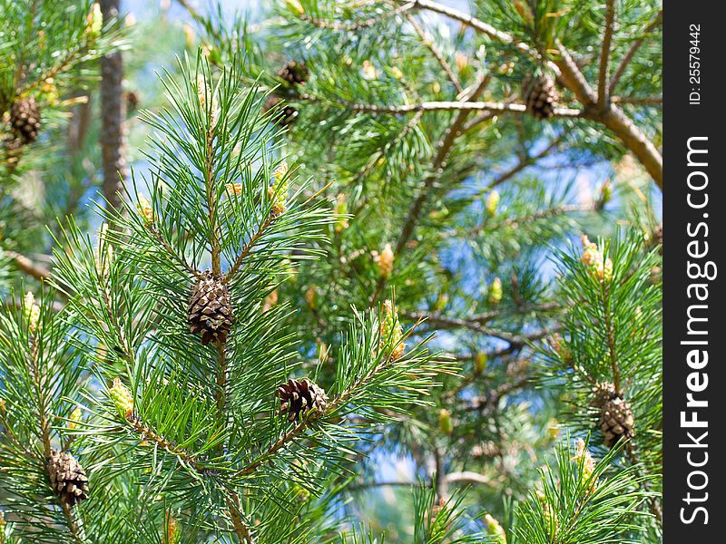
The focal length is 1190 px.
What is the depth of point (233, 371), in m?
0.80
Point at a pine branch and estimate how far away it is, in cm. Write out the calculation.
Location: (429, 182)
Opposite edges: (371, 306), (485, 75)
Apparent size = sqrt((485 - 371)^2 + (306 - 75)^2) = 258 px
Physical size ≈ 26.7 cm
Depth = focal length * physical size / apparent size = 1190 * 26.7 / 258 = 123.2 cm
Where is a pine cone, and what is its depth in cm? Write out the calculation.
Location: (210, 309)
Opposite edges: (209, 272), (210, 341)
Apparent size = sqrt((210 - 209)^2 + (341 - 272)^2) = 69 px
Physical size ≈ 4.5 cm
Depth = focal length * physical size / apparent size = 1190 * 4.5 / 69 = 77.6 cm
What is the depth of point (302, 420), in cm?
77.0
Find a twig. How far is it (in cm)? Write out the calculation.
Location: (436, 106)
Opposite edges: (300, 98), (581, 111)
Apparent size = sqrt((581 - 300)^2 + (111 - 98)^2) = 281 px
Physical size ≈ 25.9 cm
Depth = focal length * physical size / apparent size = 1190 * 25.9 / 281 = 109.7 cm
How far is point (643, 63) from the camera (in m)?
1.25
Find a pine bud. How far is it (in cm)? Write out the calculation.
Location: (391, 331)
Opposite edges: (387, 299), (395, 360)
Apparent size = sqrt((395 - 387)^2 + (360 - 299)^2) = 62 px
Physical size ≈ 4.0 cm
Depth = focal length * physical size / apparent size = 1190 * 4.0 / 62 = 76.8 cm
